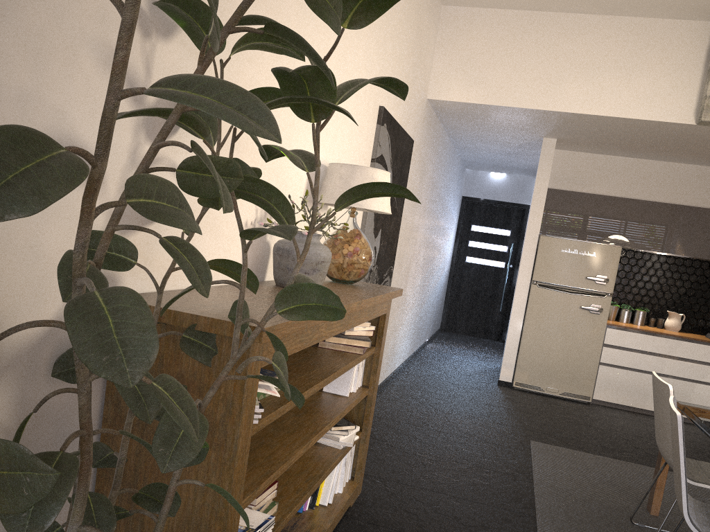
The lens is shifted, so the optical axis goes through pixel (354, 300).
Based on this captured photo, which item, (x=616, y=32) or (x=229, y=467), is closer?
(x=229, y=467)

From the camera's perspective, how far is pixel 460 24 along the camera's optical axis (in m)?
5.46

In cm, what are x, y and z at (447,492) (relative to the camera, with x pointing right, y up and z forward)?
(55, -114, 363)

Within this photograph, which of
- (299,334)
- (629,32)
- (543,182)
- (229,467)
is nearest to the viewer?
(229,467)

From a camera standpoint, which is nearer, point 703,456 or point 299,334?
point 299,334

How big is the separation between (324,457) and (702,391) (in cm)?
508

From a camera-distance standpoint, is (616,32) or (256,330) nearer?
(256,330)

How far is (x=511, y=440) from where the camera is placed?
4.84m

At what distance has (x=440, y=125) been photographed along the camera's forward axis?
6.61 m

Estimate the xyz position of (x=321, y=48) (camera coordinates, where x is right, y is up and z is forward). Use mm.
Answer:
(-155, 1159, 2825)

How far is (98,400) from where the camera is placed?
1677mm

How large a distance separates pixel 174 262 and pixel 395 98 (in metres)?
3.19

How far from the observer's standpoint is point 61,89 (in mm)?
1354

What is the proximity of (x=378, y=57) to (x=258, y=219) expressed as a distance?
72.1 inches

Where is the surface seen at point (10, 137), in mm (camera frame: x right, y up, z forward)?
(-304, 143, 541)

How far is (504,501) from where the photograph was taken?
11.9ft

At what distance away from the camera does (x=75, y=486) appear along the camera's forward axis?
3.52 ft

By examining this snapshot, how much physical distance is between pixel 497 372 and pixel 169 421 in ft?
22.4

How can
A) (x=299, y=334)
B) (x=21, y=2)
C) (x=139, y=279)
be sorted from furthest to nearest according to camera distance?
(x=299, y=334) > (x=139, y=279) > (x=21, y=2)

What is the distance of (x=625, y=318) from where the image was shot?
22.5ft

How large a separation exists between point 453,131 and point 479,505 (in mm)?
4639

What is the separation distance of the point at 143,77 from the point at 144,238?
0.44 metres

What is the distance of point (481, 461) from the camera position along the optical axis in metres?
4.26
